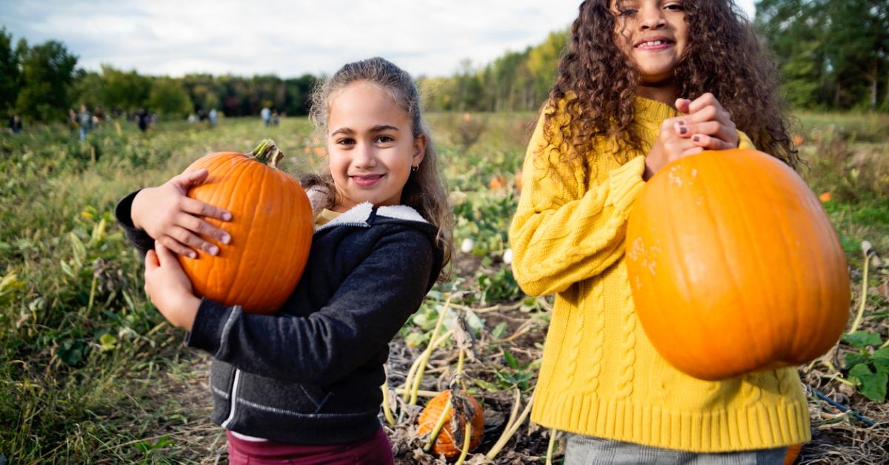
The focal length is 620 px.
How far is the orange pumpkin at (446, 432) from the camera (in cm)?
245.9
